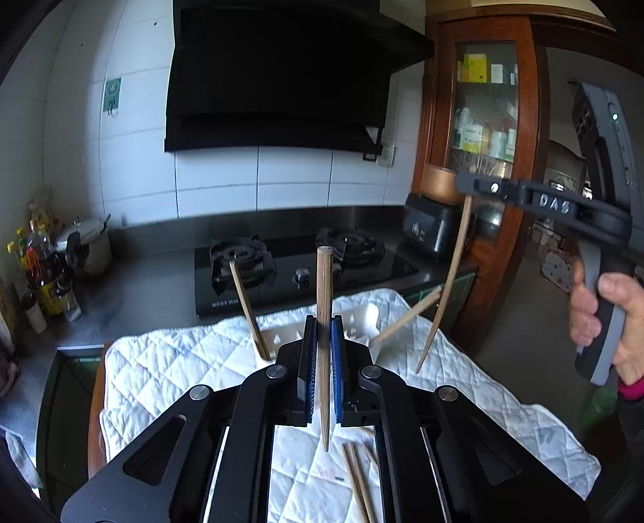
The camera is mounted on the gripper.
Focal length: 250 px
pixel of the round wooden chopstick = [323, 322]
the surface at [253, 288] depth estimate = 27.0 inches.
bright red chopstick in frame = 0.
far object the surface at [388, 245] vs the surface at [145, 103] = The surface at [388, 245].
